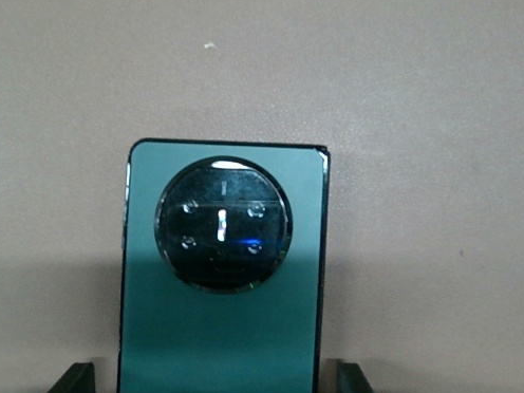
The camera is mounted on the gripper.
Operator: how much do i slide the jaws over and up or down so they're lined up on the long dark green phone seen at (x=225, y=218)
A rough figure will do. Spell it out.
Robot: right by zero centimetres, up by six centimetres
